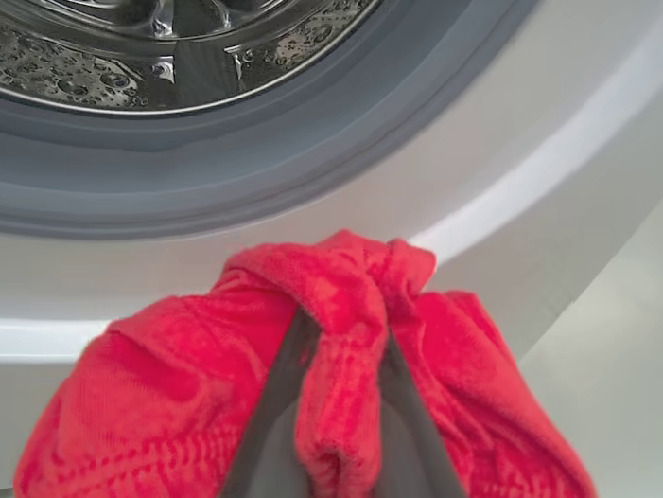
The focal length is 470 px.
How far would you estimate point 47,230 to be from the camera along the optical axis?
18.8 centimetres

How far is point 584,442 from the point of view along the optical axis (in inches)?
17.93

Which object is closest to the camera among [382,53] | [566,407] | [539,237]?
[382,53]

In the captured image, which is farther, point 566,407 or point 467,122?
point 566,407

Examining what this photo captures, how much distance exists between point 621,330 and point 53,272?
0.586 m

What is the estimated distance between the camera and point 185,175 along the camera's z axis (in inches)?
7.62

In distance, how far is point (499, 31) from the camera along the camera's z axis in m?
0.162

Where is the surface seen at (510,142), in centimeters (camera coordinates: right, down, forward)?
(8.2, -4.9, 21.0)

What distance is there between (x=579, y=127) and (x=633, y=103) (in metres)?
0.022

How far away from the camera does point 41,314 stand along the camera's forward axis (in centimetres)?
22.4

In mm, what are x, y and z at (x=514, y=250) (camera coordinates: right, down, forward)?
(101, 1, 256)

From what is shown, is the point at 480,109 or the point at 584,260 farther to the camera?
the point at 584,260

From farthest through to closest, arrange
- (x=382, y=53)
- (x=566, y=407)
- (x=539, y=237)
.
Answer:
1. (x=566, y=407)
2. (x=539, y=237)
3. (x=382, y=53)

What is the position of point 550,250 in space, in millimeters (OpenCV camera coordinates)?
(127, 1, 268)

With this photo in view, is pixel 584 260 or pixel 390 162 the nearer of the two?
pixel 390 162

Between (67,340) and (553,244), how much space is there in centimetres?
26.3

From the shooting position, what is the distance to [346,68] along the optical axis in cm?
19.4

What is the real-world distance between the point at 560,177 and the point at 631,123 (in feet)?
0.118

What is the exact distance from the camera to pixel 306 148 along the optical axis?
0.189 metres

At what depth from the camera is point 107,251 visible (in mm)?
207

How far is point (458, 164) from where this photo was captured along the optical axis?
0.701ft

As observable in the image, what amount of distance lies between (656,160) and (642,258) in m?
0.496

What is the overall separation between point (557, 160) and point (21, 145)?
230 millimetres
